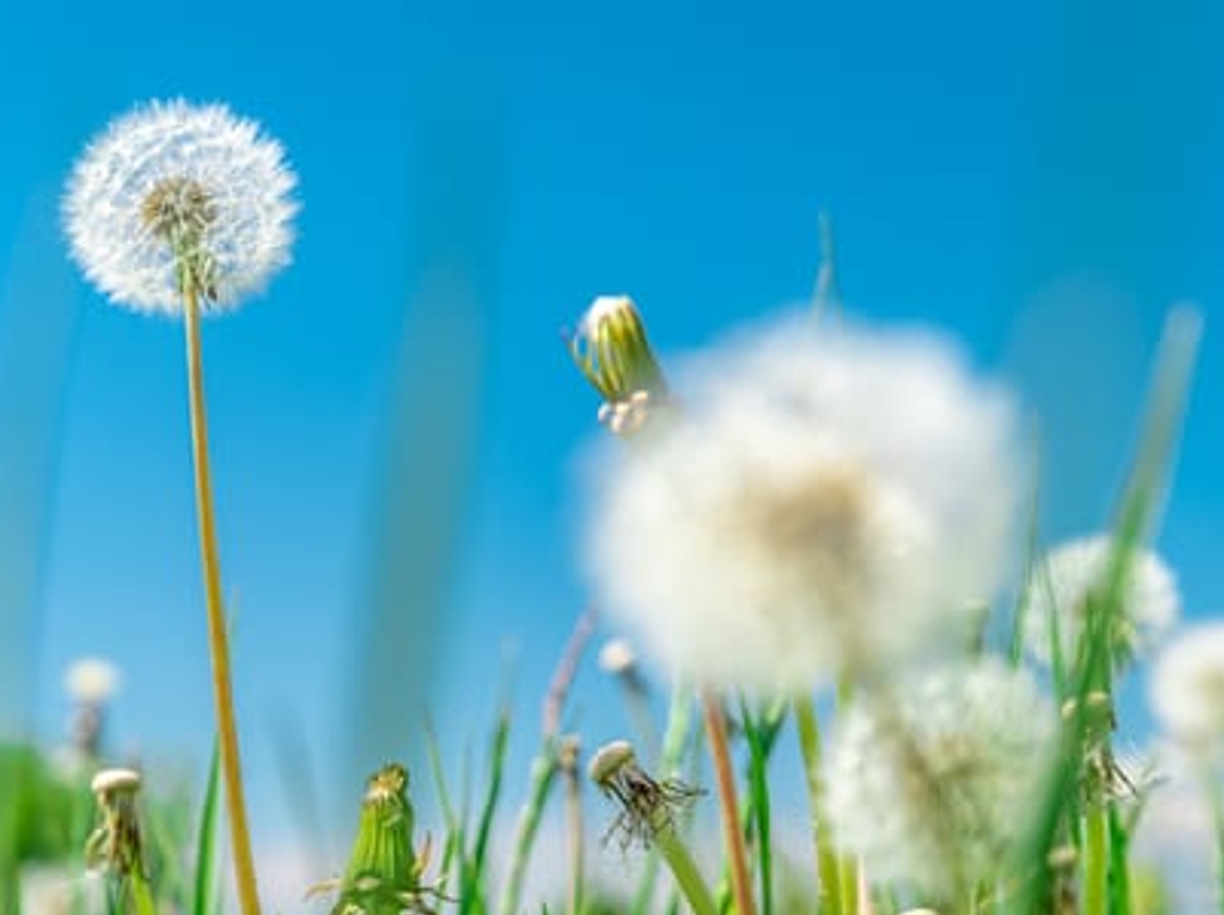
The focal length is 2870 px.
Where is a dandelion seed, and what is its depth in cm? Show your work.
Location: (810, 510)
Edges: (605, 605), (1008, 416)
Size in pixels = sqrt((1008 - 605)**2 + (605 - 416)**2) = 445 px
Real size ~ 4.7 cm
Distance from the camera = focal length * real size / size in pixels = 2870 * 4.7 / 445 = 30.3 cm
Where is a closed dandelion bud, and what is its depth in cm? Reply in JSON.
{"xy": [383, 864], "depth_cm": 41.1}
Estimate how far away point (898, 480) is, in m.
0.304
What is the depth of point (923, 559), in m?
0.298
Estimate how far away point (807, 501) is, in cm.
30.4
